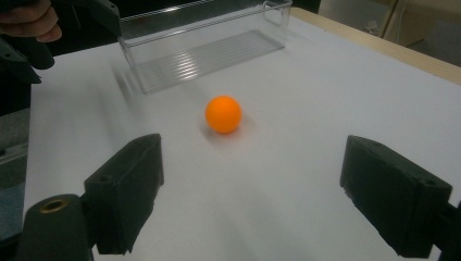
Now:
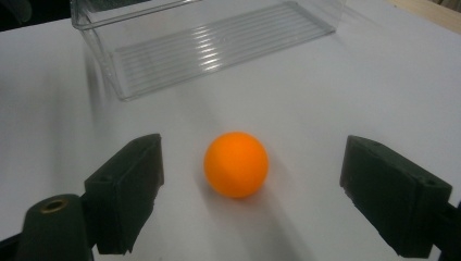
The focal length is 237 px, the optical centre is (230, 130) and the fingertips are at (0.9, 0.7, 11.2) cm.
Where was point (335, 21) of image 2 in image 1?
[283, 40]
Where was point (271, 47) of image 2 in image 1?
[243, 58]
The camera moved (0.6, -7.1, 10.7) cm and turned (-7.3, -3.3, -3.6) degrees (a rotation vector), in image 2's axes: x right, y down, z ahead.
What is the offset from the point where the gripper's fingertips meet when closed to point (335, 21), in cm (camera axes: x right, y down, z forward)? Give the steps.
In image 1: (283, 40)
Lens distortion: small
With the camera's turn undone = (283, 40) rotated by (7.3, 3.3, 3.6) degrees = (308, 6)
Shift in x = 308 - 335 = -27 px
Pixels from centre = 308 - 230 = 78 px
Depth = (focal length × move right - pixels from centre × move ahead) / shift = (237 × 0.6 - 78 × 10.7) / (-27) = (142.2 - 834.6) / (-27) = -692.4 / (-27) = 25.6 cm
Right of the camera = (x - centre x) × depth / focal length = (335 - 230) × 25.6 / 237 = 11.3 cm
Down from the camera = (y - centre y) × depth / focal length = (21 - 130) × 25.6 / 237 = -11.8 cm
From the fingertips = (right, down, depth) - fingertips = (11.3, -11.8, 25.6) - (0.9, 0.7, 11.2) = (10.4, -12.5, 14.4) cm
Would closing now pinch that exact spot? no
